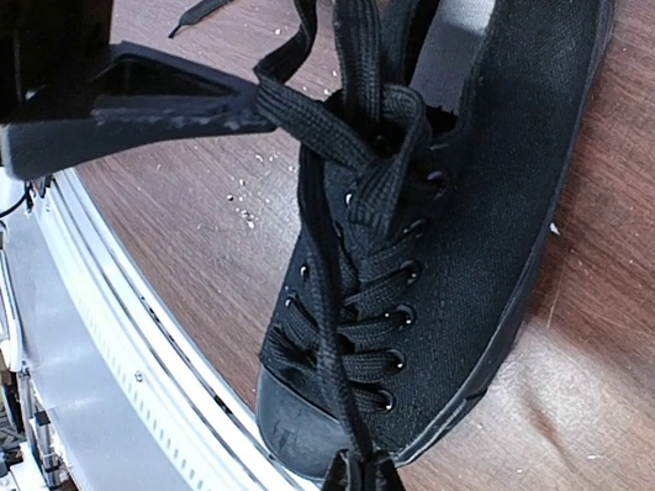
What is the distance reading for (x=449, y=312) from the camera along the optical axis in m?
0.125

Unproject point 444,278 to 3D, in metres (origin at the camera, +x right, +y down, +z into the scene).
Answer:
(0.035, 0.010, 0.122)

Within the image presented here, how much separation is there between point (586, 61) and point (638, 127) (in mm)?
41

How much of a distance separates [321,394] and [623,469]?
12.5 cm

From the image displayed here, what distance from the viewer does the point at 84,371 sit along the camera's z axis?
42.0 centimetres

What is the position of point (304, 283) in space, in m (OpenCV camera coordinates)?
(-0.008, 0.012, 0.138)

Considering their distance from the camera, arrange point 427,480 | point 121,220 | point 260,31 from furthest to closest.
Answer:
point 121,220 > point 260,31 > point 427,480

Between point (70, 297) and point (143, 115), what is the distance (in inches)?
16.51

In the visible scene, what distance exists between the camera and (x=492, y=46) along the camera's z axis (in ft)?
0.296

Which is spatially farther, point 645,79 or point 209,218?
point 209,218

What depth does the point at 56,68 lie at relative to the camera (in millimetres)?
103

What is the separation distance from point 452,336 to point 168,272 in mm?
218

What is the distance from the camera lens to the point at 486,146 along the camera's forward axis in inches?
4.11

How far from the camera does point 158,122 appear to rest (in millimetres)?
98

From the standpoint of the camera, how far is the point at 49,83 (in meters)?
0.098

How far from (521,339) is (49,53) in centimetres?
18.8

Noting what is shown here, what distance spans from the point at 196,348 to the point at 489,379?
0.654ft

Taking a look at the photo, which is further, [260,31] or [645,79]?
[260,31]

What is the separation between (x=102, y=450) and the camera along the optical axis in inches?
16.90

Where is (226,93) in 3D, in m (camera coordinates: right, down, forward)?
(-0.029, -0.043, 0.111)

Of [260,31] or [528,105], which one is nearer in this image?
[528,105]

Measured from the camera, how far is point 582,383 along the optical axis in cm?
12.9

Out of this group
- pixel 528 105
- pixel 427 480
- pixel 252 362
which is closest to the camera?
pixel 528 105
